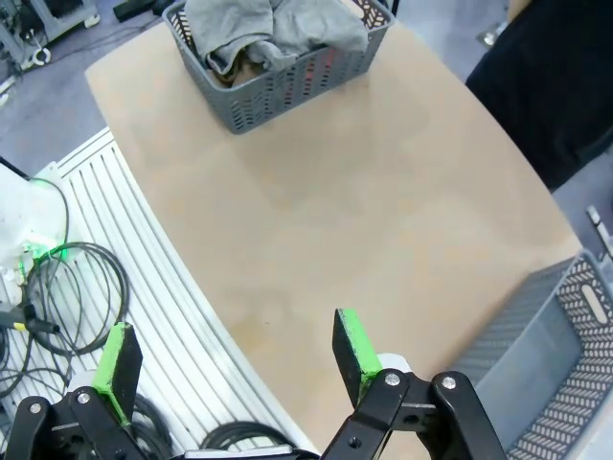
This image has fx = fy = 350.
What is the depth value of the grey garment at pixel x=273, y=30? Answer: 15.4 in.
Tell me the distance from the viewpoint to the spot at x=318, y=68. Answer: 18.2 in.
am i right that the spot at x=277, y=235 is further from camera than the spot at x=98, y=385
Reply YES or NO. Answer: YES.
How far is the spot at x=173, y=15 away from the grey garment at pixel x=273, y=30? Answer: 7.6 in.
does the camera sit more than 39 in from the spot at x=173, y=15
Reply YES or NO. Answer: NO.
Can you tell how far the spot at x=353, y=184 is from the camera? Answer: 20.2 in.
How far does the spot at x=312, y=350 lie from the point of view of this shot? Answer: 17.8 in.
